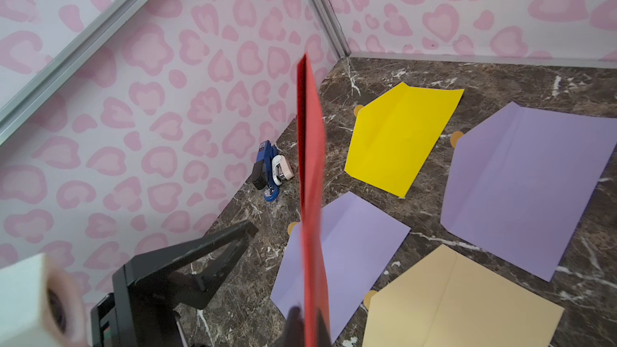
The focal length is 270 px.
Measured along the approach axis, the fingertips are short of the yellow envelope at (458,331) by 14 cm.
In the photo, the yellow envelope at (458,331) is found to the right of the gripper.
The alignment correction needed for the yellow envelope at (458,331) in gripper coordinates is 18 cm right and 21 cm down.
